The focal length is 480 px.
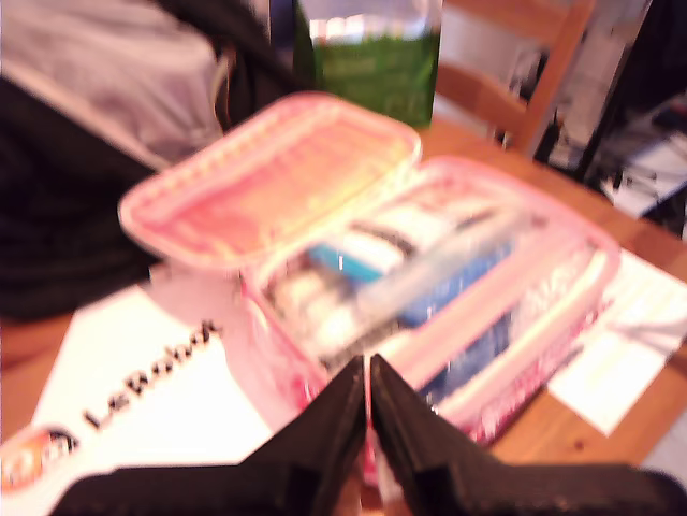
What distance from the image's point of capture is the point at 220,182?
0.45 meters

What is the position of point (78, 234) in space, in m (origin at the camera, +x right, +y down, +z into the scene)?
(-0.244, -0.026, 0.437)

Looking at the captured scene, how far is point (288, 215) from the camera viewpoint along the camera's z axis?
40.2cm

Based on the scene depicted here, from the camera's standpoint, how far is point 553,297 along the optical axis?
1.096 ft

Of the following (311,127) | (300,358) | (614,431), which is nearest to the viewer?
(300,358)

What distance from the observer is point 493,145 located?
0.66 m

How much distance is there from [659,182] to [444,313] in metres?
1.26

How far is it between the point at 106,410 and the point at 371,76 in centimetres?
46.3

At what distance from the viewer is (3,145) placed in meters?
0.39

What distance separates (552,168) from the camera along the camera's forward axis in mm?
1251

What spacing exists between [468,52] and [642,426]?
996mm

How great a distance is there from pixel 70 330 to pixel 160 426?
117 millimetres

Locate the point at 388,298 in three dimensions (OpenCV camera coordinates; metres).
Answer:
(0.025, 0.023, 0.325)

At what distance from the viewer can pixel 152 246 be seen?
1.240ft

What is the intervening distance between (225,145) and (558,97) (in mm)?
468

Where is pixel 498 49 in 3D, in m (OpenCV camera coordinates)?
(0.366, -0.529, 1.208)

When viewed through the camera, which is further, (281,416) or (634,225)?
(634,225)

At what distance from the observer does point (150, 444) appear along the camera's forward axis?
313 millimetres

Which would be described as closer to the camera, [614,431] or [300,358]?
[300,358]

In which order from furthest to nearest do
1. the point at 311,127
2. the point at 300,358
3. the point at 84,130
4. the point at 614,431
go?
the point at 311,127 → the point at 84,130 → the point at 614,431 → the point at 300,358

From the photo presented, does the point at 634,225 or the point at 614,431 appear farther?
the point at 634,225

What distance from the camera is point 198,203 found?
0.43 meters

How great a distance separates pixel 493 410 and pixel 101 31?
492 millimetres
